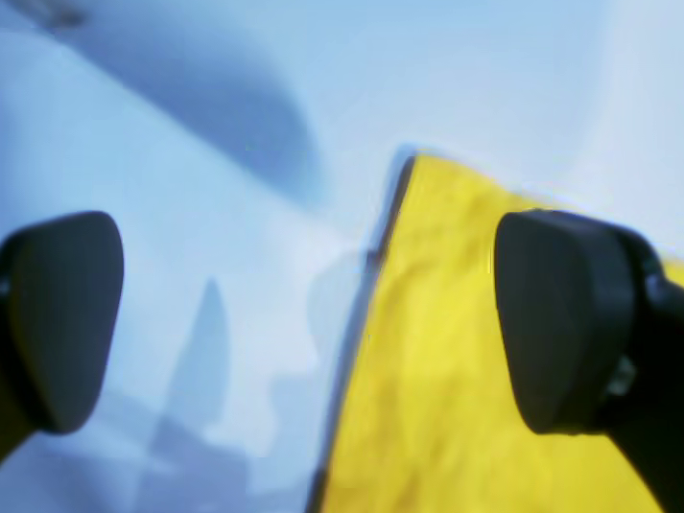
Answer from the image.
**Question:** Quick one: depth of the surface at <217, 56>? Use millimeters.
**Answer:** about 184mm

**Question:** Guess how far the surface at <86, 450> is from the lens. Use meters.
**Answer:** about 0.170m

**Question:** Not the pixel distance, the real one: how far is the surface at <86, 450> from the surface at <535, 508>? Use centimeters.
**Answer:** about 15.6cm

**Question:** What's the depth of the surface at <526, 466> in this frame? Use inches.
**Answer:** about 7.4in

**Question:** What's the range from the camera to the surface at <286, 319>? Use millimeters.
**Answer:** about 180mm

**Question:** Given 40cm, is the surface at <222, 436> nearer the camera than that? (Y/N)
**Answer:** Y

